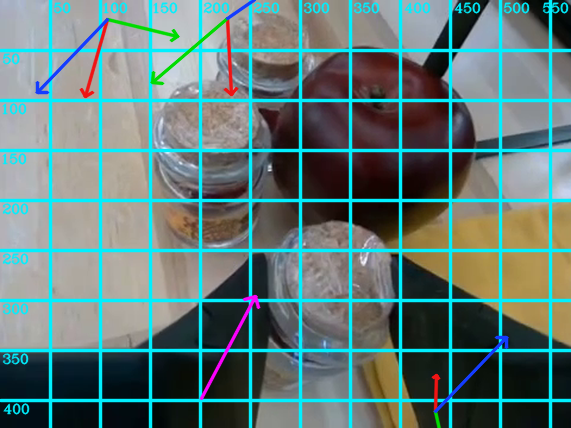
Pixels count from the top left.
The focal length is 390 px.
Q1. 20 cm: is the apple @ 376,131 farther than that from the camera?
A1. no

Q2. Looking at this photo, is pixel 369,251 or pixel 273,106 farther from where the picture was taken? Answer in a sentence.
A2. Pixel 273,106 is the more distant one.

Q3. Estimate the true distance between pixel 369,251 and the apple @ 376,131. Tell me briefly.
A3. Close to 3.7 cm.

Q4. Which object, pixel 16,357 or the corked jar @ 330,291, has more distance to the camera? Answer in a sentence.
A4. The corked jar @ 330,291 lies farther out.

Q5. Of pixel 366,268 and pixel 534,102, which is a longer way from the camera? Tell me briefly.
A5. pixel 534,102

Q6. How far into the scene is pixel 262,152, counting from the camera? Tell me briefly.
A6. Estimated at 12.8 cm.

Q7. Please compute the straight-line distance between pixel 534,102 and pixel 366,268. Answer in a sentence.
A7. It comes to 22.3 cm.

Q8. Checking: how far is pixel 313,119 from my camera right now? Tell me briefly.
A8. About 12.3 cm from the camera.

